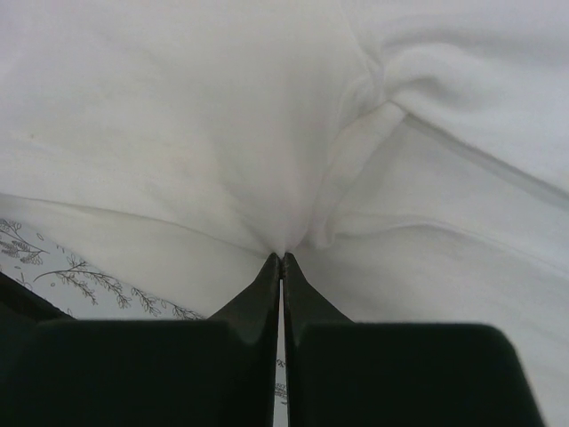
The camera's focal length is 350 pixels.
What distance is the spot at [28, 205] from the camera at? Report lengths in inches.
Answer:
Approximately 8.5 inches.
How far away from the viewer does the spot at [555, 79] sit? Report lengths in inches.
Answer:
Approximately 4.8 inches.
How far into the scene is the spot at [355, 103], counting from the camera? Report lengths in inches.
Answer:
Depth: 5.6 inches.
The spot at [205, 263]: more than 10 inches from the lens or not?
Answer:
No.
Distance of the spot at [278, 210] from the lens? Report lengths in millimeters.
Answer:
Depth: 164 millimeters.
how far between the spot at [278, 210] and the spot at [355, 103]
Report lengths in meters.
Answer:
My estimate is 0.058 meters.
